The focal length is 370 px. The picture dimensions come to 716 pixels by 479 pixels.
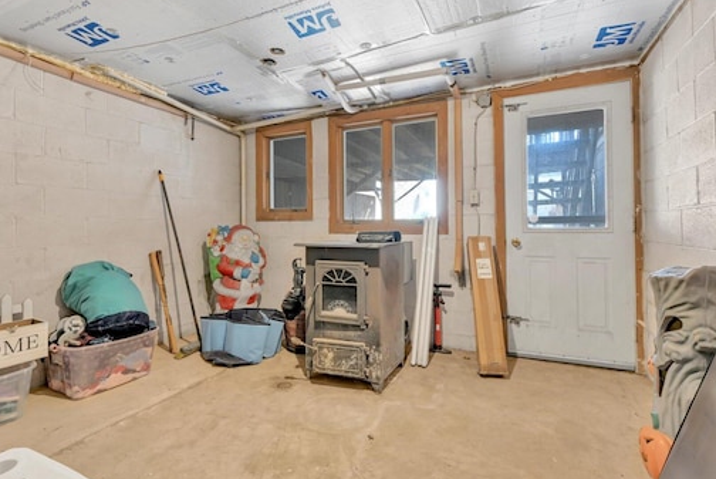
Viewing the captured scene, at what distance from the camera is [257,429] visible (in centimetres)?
201

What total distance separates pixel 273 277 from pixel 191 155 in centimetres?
150

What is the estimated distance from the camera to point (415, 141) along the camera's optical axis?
11.4 feet

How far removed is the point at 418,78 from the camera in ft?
9.45

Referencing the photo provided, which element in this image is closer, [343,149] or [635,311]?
[635,311]

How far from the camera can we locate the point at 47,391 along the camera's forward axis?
235cm

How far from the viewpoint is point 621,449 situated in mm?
1903

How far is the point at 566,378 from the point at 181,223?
11.3 ft

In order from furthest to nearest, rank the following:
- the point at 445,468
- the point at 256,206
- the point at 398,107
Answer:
the point at 256,206 → the point at 398,107 → the point at 445,468

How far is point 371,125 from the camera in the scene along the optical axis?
3594 millimetres

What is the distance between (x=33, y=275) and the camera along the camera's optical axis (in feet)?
7.74

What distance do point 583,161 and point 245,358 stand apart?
307 centimetres

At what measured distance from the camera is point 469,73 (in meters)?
2.88

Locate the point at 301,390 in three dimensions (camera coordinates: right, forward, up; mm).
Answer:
(-383, 2505, -997)

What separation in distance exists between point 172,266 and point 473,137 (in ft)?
9.74

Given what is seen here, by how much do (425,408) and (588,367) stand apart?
1506 mm

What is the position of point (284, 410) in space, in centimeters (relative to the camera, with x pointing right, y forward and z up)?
(-44, 223, -100)

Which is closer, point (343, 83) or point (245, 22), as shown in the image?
point (245, 22)

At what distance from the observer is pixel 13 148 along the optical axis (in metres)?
2.22

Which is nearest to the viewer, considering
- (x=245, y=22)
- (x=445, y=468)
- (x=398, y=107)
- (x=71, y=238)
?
(x=445, y=468)

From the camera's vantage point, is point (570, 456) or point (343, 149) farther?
point (343, 149)

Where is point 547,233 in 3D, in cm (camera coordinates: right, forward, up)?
(150, 300, 6)

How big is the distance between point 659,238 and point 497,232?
1.02 m
